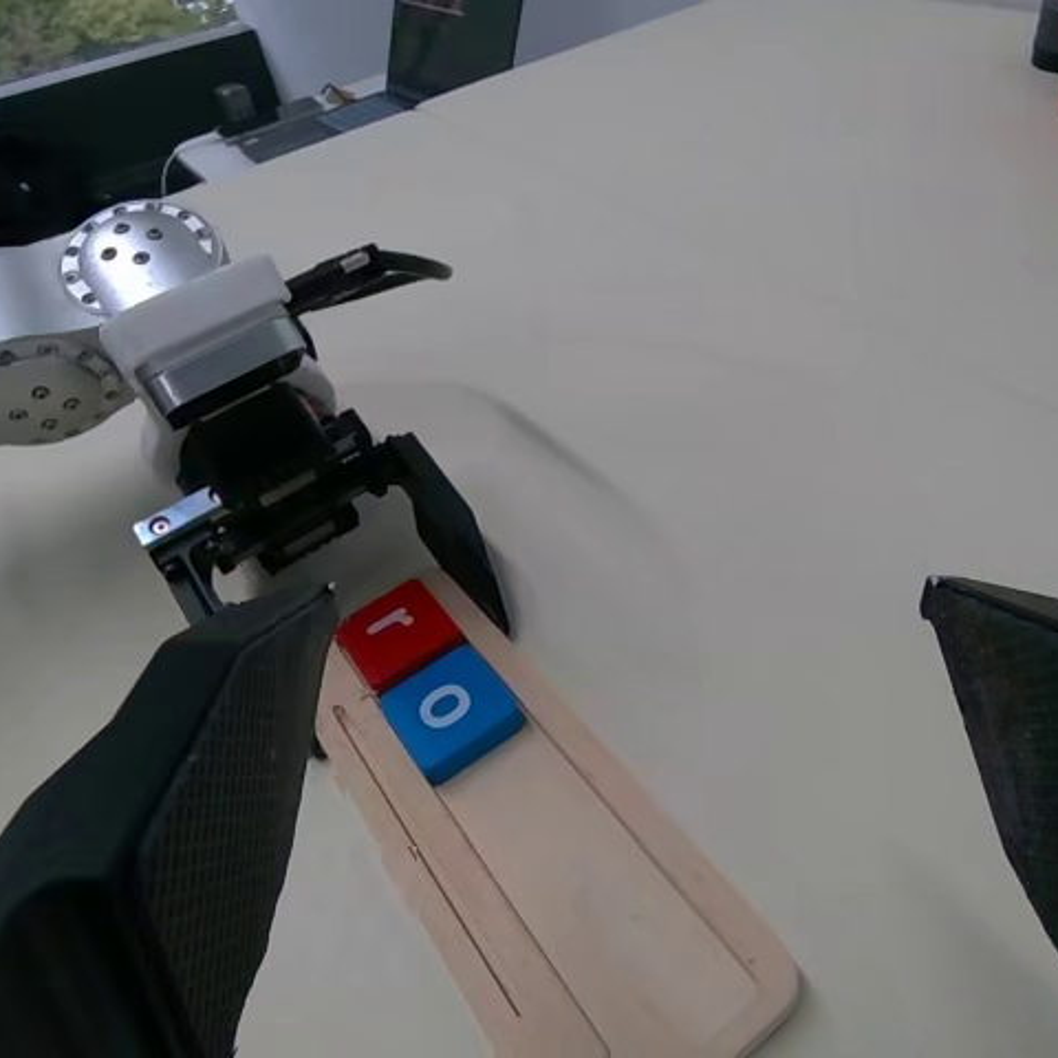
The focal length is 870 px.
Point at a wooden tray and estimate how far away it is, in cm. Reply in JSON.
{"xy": [589, 935], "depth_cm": 20.0}
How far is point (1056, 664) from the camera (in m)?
0.078
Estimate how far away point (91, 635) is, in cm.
30.4
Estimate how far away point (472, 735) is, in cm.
23.5
